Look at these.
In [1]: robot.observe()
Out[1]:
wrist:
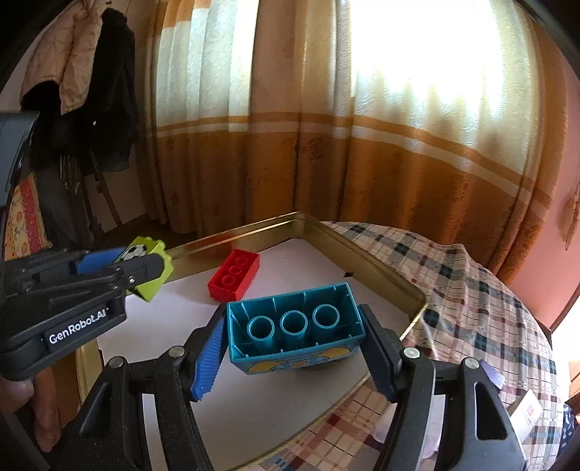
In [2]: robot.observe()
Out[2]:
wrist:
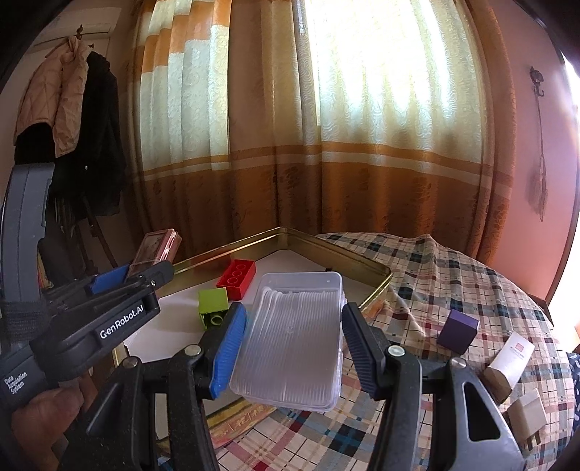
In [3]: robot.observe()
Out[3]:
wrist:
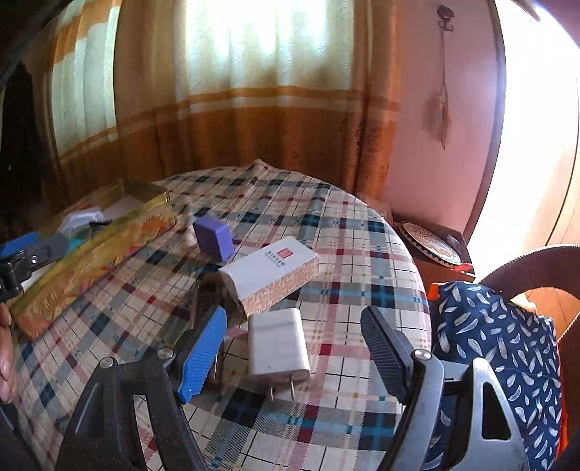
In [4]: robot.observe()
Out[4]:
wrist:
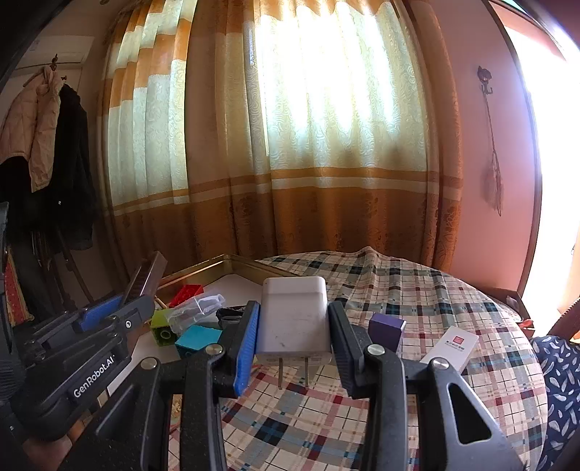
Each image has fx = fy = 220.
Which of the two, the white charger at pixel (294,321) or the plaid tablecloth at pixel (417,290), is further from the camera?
My answer is the plaid tablecloth.
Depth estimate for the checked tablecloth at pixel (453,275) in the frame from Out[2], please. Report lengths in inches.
Looks like 11.4 inches.
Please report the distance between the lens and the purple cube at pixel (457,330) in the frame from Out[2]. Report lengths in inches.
It's about 6.6 inches away.
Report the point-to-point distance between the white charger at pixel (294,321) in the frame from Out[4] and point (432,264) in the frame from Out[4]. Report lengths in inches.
Just about 26.1 inches.
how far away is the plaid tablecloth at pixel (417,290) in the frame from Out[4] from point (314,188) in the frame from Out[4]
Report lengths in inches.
approx 19.0 inches
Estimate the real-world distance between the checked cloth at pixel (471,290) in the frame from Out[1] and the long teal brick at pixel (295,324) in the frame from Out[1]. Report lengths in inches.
~11.6 inches
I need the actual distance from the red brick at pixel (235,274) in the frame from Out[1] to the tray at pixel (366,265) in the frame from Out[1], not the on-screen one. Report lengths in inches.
I get 5.5 inches.
